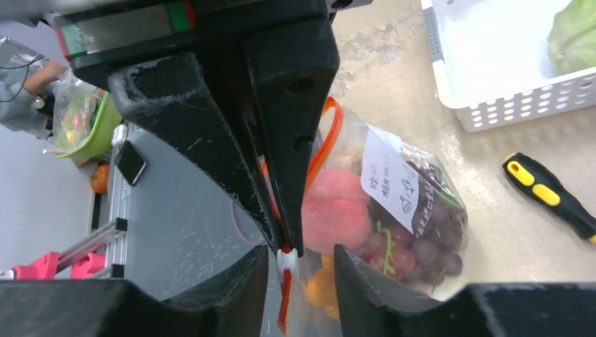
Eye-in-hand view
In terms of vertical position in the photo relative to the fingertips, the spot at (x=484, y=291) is further down.
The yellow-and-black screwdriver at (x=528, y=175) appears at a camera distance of 0.30 metres.
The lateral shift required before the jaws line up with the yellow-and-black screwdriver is 0.23 metres right.
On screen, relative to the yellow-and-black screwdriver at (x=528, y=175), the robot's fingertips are lower.
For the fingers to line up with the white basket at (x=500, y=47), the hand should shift 0.25 metres right.
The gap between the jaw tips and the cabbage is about 0.32 metres.
